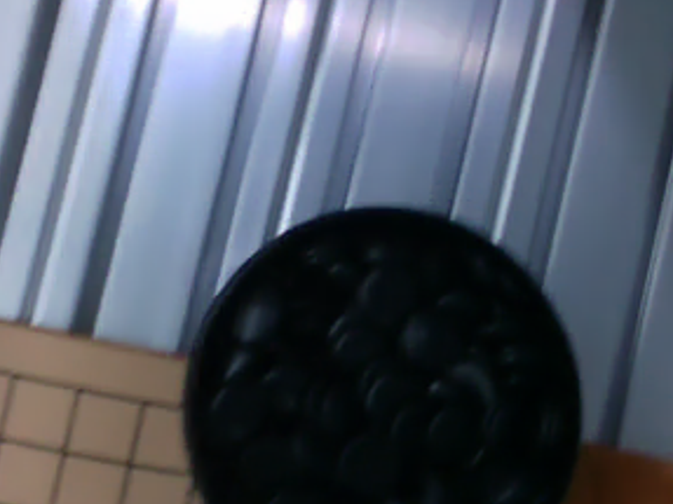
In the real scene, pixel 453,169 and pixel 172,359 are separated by 12.7 centimetres, point to point.
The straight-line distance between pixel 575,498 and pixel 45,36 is 25.9 centimetres.
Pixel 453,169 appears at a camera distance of 40.1 centimetres.
